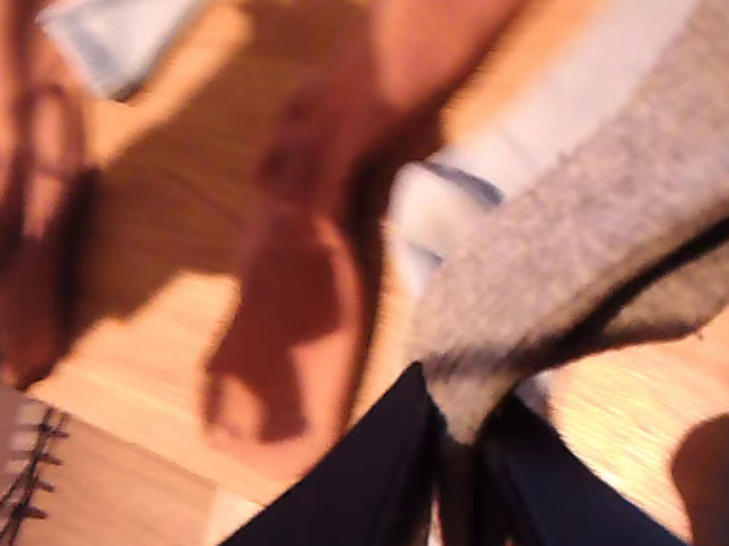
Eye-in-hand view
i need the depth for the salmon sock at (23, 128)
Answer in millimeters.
441mm

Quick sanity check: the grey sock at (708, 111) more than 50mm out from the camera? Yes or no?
yes

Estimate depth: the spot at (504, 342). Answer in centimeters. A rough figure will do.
11cm

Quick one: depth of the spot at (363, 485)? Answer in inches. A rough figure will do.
4in

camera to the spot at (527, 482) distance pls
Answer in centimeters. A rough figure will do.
9cm

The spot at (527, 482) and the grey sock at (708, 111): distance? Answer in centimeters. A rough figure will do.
5cm

